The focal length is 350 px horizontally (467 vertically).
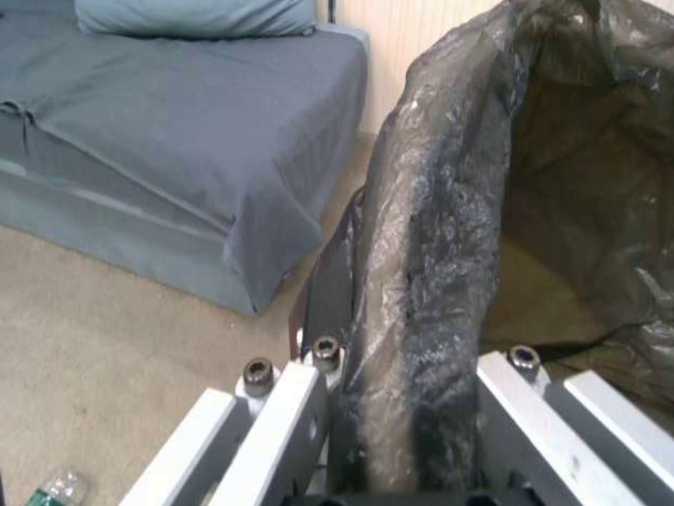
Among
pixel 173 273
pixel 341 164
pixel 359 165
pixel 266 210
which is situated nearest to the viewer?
pixel 266 210

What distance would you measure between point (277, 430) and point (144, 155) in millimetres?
612

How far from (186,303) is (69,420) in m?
0.26

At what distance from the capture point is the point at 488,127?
119 mm

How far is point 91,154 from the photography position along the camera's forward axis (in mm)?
609

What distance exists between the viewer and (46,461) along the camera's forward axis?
1.807 feet

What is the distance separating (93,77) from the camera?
75.2 cm

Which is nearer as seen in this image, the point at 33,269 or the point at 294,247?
the point at 294,247

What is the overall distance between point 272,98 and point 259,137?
0.15m

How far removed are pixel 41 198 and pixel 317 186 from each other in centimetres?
61.1

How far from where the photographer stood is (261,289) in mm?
636

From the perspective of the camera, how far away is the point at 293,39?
3.367 ft

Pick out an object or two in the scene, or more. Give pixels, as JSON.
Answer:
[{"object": "bottle", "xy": [56, 492]}]

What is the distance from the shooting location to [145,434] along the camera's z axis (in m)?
0.61

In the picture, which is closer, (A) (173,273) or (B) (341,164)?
(A) (173,273)

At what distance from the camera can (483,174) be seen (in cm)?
11.3

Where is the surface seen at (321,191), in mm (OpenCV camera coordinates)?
(-34, -107, 814)

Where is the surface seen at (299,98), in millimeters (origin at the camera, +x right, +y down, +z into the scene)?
(-80, -245, 742)
